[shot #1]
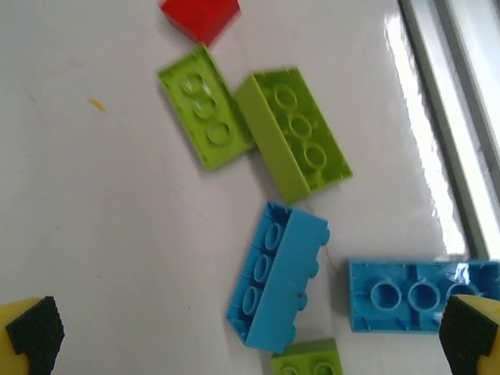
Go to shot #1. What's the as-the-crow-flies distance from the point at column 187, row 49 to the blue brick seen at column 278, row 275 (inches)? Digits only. 5.5
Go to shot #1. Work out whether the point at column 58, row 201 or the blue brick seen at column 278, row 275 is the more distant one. point at column 58, row 201
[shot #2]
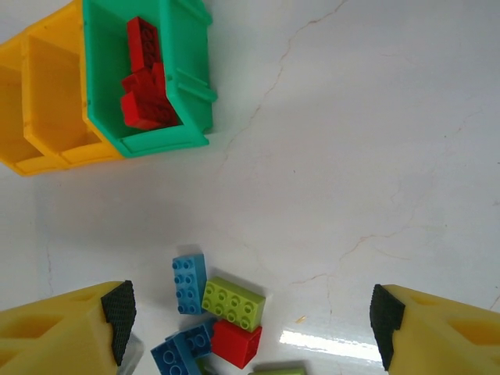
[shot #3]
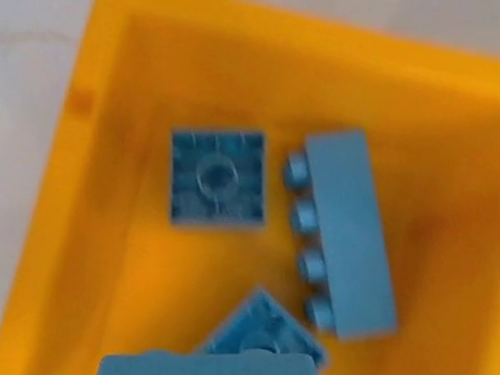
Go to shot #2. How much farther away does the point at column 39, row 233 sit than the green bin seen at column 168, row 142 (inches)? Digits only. 7.3
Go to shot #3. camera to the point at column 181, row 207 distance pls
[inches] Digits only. 7.1
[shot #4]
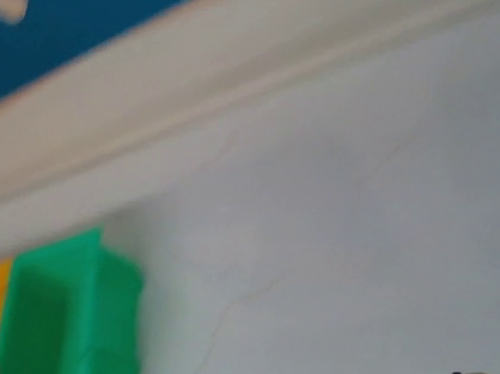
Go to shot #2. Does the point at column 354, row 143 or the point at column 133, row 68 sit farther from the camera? point at column 133, row 68
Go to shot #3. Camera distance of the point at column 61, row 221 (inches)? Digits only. 5.1
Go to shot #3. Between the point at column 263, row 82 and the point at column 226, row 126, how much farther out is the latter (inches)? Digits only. 1.4
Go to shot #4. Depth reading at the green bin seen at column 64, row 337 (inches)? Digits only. 19.3
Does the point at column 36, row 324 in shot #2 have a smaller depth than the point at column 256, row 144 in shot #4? Yes
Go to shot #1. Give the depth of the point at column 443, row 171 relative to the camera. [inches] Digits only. 7.7
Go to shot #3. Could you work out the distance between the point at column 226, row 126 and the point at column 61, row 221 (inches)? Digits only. 3.2
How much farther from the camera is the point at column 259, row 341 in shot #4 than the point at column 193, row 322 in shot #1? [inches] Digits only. 7.2
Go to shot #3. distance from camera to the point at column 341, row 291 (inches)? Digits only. 6.8
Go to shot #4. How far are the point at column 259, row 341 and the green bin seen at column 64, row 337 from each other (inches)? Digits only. 9.3
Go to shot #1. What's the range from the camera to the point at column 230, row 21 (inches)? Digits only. 8.6
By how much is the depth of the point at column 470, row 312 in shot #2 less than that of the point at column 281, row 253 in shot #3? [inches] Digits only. 5.2
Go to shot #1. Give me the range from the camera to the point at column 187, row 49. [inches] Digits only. 8.8
